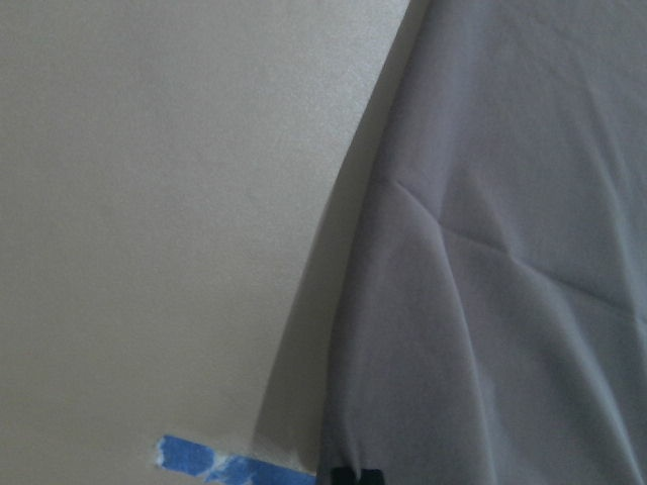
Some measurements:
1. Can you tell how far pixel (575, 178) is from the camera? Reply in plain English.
Around 237 millimetres.
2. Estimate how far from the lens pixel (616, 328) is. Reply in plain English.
247 millimetres.
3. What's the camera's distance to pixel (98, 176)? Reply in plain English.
Around 146 millimetres.
